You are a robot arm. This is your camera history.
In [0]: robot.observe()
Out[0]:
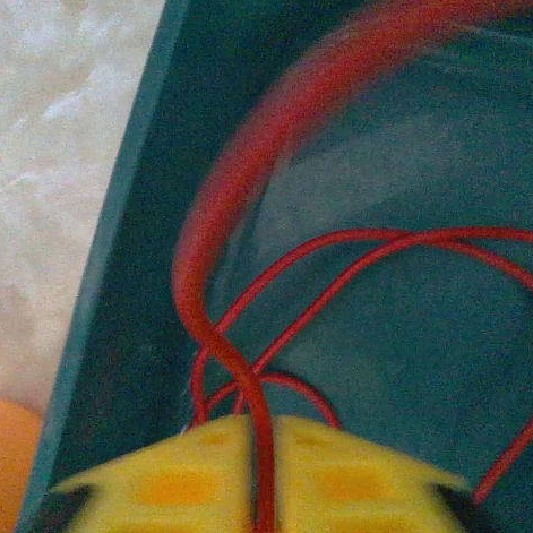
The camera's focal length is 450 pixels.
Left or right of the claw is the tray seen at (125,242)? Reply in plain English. With the gripper as reference, the tray seen at (125,242) sits to the left.
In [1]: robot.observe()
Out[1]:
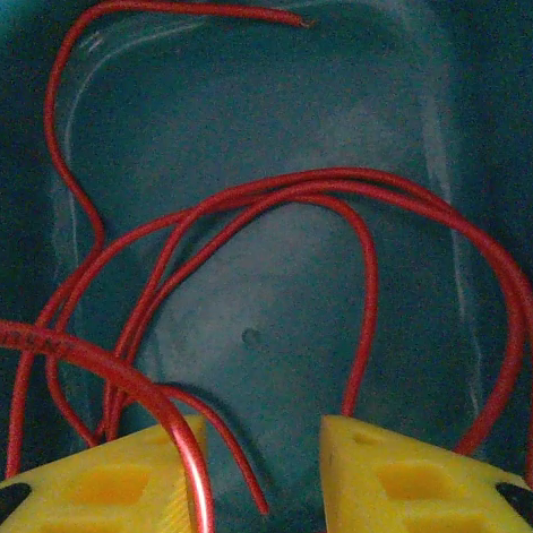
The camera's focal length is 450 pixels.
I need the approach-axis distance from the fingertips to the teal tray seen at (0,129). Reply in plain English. The remaining forward travel before the fingers are even with the teal tray seen at (0,129) is 8.0 cm.
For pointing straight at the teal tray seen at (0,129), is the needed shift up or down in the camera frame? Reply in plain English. Seen from the hand camera, aiming at the teal tray seen at (0,129) calls for a shift up.
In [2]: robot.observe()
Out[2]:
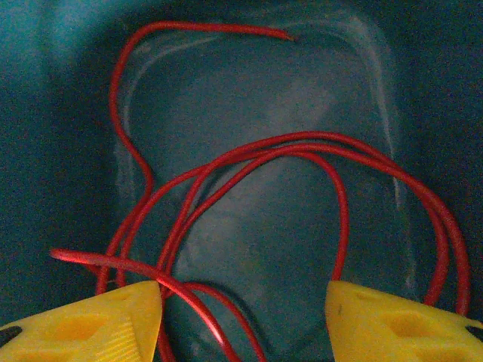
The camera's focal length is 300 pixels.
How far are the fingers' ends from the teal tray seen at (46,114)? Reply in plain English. Measured from the fingertips, the teal tray seen at (46,114) is 10.9 cm away.
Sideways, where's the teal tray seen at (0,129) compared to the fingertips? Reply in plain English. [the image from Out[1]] The lateral move that lines the hand up with the teal tray seen at (0,129) is 8.4 cm left.
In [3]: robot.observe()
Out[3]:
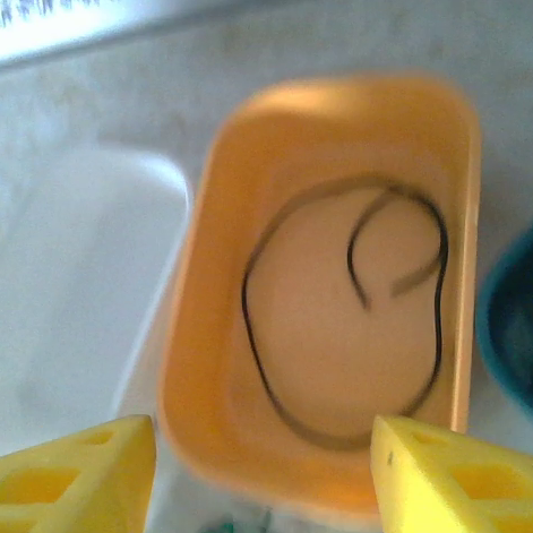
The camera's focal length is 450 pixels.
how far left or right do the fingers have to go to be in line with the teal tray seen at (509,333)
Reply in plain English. Laterally, the teal tray seen at (509,333) lies away from the gripper tips by 14.3 cm right.
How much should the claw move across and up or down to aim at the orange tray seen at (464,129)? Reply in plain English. The planar move that aligns the end effector with the orange tray seen at (464,129) is 11.3 cm right and 3.6 cm up.
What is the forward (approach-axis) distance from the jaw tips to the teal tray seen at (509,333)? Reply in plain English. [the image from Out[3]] In the gripper's forward direction, the gap from the tips to the teal tray seen at (509,333) measures 14.4 cm.
